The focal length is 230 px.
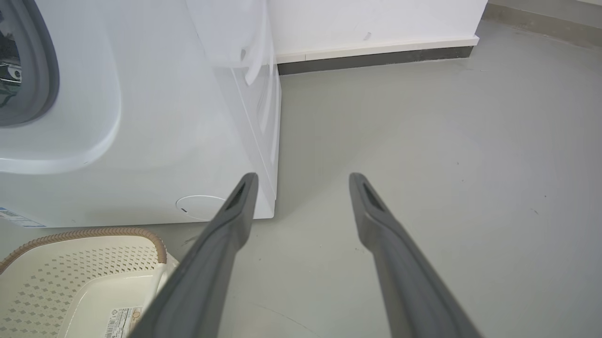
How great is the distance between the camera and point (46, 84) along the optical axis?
9.43 inches

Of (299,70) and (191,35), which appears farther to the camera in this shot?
(299,70)

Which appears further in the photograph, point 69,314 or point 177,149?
point 69,314

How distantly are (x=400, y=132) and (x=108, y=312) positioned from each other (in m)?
0.76

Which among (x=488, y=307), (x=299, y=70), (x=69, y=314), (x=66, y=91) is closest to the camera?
(x=66, y=91)

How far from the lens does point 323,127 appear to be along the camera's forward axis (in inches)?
26.31

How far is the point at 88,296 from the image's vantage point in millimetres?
434

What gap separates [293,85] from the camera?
2.671ft

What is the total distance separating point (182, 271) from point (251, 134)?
0.951 feet

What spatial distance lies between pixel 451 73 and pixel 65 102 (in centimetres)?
96.0

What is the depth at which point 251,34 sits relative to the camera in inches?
16.02

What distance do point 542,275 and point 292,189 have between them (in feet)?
1.64

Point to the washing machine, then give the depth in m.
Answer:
(164, 118), 0.256 m

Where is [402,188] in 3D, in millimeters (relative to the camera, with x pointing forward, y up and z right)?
(524, -53, 234)

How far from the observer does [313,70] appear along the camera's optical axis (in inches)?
33.59

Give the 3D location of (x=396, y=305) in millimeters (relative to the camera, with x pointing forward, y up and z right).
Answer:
(65, -40, 28)

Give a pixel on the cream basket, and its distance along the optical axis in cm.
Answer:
(94,233), 35.3 cm

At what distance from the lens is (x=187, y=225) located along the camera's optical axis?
1.671ft

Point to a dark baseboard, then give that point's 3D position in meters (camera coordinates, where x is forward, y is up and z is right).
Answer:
(376, 58), at (0.812, 0.374, 0.274)

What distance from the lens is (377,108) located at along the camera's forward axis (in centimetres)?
69.7
